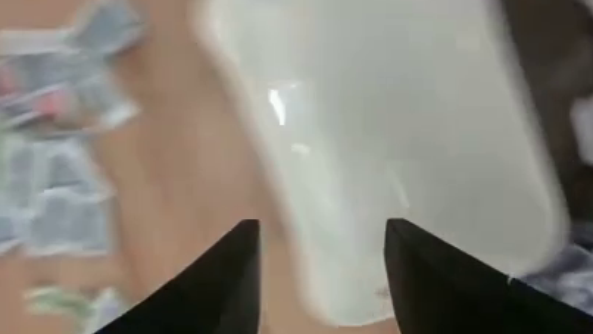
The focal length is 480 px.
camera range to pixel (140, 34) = 13 inches
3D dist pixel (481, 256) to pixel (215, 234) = 7 inches
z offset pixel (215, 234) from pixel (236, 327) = 11 inches
